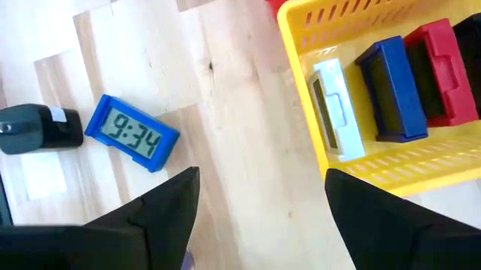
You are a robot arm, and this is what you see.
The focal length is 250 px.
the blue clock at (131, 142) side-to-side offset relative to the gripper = Left by 0.093 meters
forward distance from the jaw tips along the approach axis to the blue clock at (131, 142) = 0.075 meters
